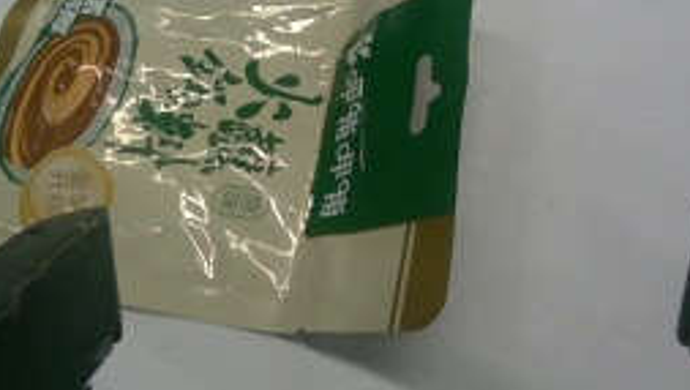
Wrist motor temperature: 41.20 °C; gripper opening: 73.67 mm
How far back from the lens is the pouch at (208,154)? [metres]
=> 0.179
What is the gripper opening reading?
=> The gripper opening reading is 73.67 mm.
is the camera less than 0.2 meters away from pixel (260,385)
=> Yes
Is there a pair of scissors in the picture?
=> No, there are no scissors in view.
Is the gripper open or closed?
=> The gripper is open, with its two dark fingers far apart.
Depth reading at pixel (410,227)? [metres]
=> 0.140
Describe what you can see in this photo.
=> A shiny beige and green food packet with Chinese writing and a picture of a bowl of brown sauce lies on a plain whitish surface, with dark gripper fingers at the left and right edges.
